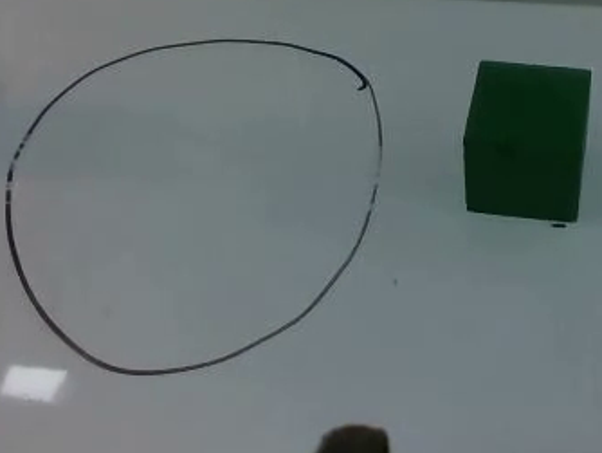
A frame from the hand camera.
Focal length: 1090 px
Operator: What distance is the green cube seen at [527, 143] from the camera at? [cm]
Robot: 45.1 cm
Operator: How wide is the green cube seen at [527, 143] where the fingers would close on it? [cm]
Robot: 5.0 cm
